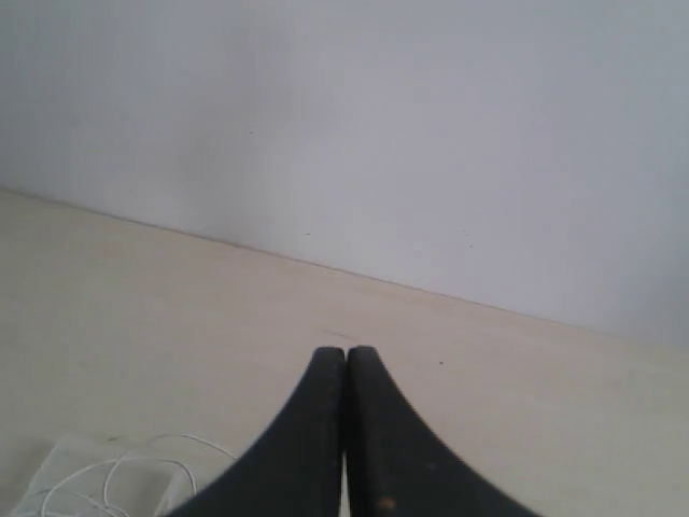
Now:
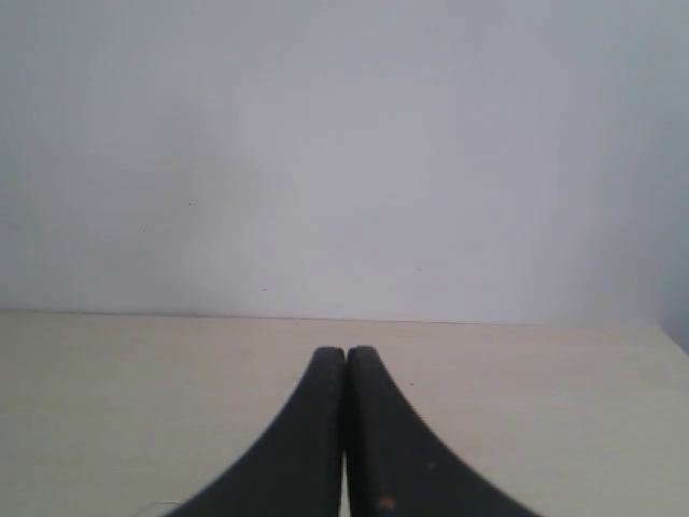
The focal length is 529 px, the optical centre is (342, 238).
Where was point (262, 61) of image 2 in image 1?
out of view
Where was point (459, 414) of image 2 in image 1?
[484, 403]
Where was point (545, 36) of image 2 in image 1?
[679, 22]
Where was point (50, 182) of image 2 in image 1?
[115, 79]
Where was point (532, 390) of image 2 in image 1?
[564, 395]
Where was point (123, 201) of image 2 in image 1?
[184, 114]
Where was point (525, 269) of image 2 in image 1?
[585, 269]
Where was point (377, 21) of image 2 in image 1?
out of view
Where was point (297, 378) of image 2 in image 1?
[327, 330]
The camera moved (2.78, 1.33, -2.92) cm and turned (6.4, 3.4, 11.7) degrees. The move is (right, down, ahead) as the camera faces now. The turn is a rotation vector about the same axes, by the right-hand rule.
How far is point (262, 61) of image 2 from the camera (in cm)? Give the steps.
Match in image 1: out of view, so can't triangulate
Estimated depth: about 62.2 cm
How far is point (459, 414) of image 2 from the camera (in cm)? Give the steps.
Match in image 1: (484, 403)
Lens distortion: small
Corrected for the turn = (484, 403) rotated by (-6.4, -3.4, -11.7) degrees = (493, 436)
Disparity in x = 493 - 459 = 34 px
Pixels from centre = 493 - 342 = 151 px
Depth = (focal length * move right - pixels from centre * move ahead) / disparity = (529 * 2.78 - 151 * (-2.92)) / 34 = (1470.62 - (-440.92)) / 34 = 1911.54 / 34 = 56.2 cm
